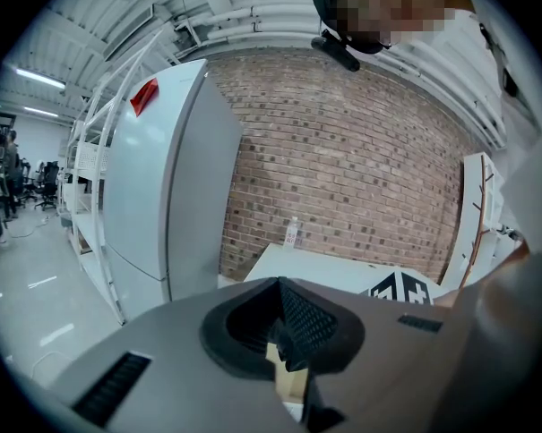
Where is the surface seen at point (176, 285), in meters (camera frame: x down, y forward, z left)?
(0.318, 0.505, 0.426)

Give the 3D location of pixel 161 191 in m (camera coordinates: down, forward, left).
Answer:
(-0.079, 0.358, 0.349)

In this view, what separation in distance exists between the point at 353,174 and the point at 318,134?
1.177 feet

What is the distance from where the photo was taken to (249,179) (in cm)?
90.4

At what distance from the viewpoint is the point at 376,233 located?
0.807 m

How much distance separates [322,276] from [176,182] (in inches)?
29.14

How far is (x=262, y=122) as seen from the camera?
0.841 m

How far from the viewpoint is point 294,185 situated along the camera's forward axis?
2.836 feet

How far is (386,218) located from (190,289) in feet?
4.325

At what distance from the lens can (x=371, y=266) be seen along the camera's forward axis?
2.542 ft

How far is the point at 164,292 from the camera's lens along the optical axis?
0.418 meters

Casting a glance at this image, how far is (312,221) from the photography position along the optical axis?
87.4cm

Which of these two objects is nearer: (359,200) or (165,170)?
(165,170)

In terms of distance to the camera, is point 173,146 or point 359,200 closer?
point 173,146

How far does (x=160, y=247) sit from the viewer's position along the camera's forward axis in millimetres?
393

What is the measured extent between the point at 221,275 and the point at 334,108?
155.0cm

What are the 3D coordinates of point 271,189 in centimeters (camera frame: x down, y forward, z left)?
(-18.4, 89.0, -0.6)

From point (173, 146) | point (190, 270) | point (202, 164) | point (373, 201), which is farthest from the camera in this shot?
point (373, 201)

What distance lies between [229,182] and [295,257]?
624 mm

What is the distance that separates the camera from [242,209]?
937 mm

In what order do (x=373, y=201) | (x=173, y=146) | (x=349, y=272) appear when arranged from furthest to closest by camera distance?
(x=373, y=201)
(x=349, y=272)
(x=173, y=146)

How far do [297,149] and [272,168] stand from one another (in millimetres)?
213
